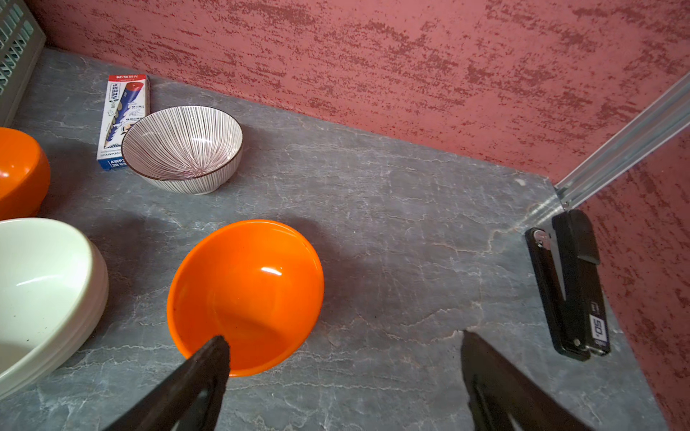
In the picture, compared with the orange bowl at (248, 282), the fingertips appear lower.
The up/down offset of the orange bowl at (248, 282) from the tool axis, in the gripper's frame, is 6.8 cm down.
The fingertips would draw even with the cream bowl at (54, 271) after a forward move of 9.5 cm.
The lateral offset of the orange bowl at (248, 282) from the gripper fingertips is 8.8 cm to the left.
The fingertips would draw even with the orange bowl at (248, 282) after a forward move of 11.2 cm.
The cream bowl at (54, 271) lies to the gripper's left.
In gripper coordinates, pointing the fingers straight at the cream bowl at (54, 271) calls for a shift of 24.1 cm to the left and 4.5 cm down.
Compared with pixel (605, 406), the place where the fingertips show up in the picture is higher.
